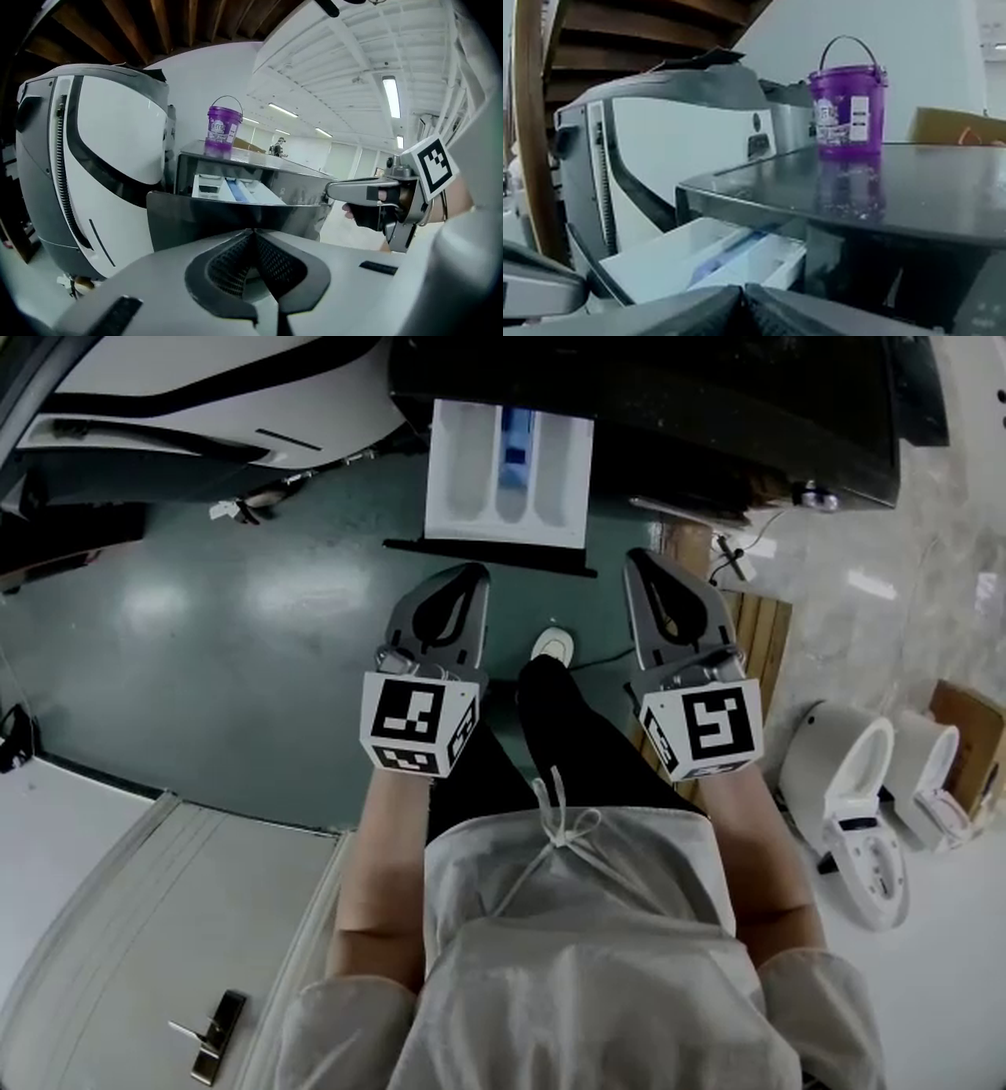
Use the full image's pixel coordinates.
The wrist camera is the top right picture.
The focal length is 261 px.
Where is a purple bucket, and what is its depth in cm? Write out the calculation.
Pixel: (848, 110)
Endpoints: (813, 96), (883, 96)
Size in the image = 883 − 813 = 70 px
True size ≈ 13.9 cm
Depth = focal length × true size / size in the image = 261 × 13.9 / 70 = 51.8 cm
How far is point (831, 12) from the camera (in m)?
1.493
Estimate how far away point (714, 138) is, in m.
0.610
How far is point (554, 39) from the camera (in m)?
1.057
